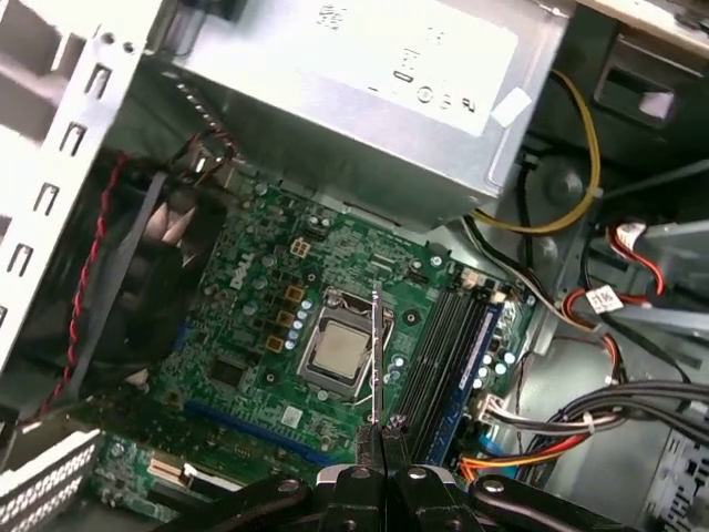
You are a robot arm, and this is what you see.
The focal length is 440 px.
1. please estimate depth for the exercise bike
I can't tell, because I don't see any exercise bike.
